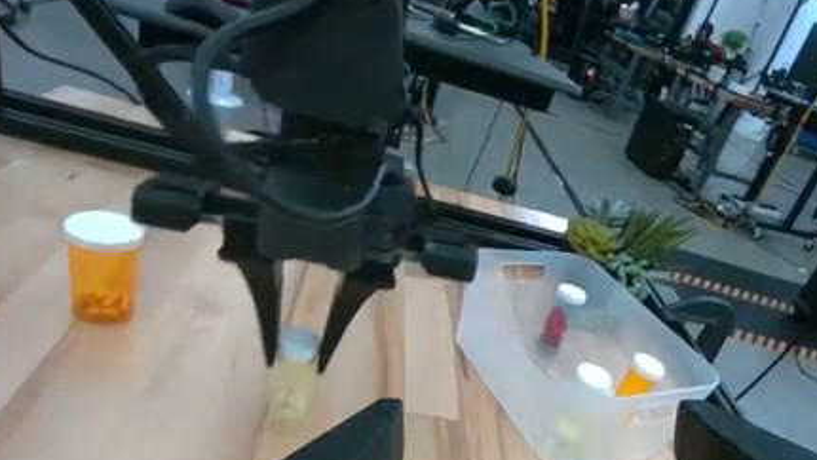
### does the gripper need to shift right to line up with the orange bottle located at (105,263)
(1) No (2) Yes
(1)

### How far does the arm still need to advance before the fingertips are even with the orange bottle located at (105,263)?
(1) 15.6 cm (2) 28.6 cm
(2)

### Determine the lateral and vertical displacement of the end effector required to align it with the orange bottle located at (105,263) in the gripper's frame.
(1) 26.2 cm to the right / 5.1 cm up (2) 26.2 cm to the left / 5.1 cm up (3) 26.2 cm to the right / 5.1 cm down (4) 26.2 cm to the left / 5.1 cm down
(4)

